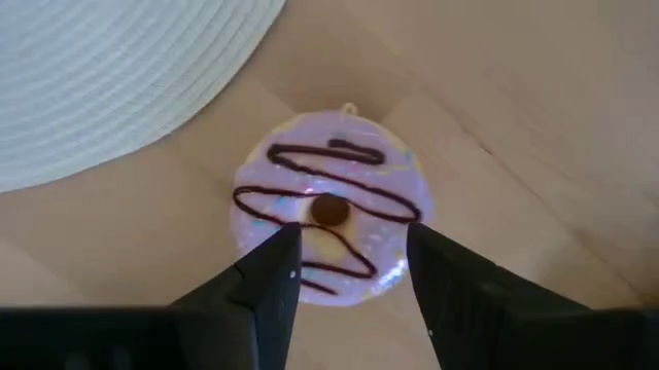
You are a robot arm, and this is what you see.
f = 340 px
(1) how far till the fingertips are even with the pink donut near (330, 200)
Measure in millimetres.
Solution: Roughly 14 mm ahead of the tips.
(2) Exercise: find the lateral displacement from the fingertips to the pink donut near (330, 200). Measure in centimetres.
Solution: Close to 1.0 cm to the left.
